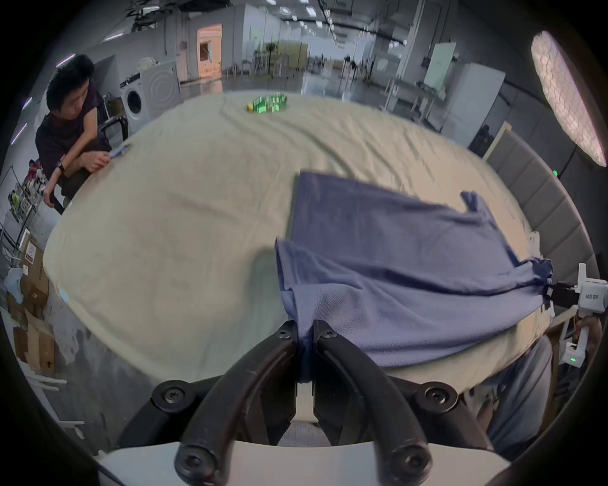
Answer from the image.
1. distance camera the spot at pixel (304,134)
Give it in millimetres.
That's 415mm.
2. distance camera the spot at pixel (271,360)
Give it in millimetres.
That's 66mm.
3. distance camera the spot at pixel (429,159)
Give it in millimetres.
That's 467mm.
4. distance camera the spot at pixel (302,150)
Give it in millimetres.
That's 366mm.
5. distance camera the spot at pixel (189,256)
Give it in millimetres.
That's 206mm.
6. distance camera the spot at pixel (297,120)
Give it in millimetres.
That's 477mm.
